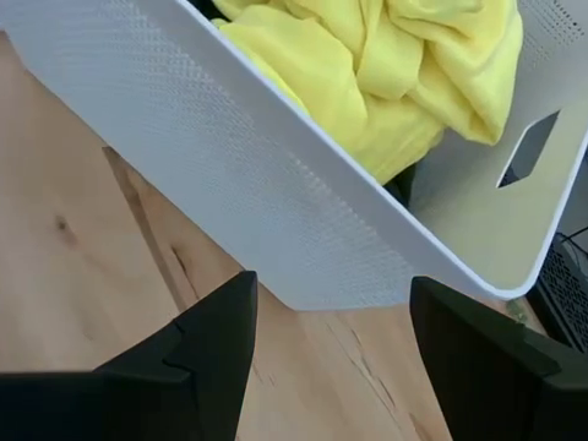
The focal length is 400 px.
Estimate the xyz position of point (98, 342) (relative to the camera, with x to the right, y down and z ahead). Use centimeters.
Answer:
(-14.3, 8.9, 28.9)

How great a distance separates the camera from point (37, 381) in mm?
35

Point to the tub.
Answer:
(273,233)

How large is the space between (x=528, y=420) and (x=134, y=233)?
1.023 feet

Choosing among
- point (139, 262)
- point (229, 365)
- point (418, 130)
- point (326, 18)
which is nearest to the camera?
point (229, 365)

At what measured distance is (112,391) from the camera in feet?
0.122

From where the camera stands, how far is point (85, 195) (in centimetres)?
31.8

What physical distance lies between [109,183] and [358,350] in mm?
262

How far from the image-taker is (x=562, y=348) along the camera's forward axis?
0.219 ft

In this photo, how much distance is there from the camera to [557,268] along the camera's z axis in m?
0.479

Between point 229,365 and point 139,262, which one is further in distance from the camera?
point 139,262

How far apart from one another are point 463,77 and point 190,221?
0.237 m

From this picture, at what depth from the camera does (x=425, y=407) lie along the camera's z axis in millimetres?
368

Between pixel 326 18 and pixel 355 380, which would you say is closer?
pixel 326 18

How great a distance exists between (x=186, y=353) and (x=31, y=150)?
1.065ft

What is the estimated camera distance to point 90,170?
32.6 cm

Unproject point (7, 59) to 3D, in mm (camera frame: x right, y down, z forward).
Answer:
(-238, -134, 329)

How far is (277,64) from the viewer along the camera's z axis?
20.6 cm
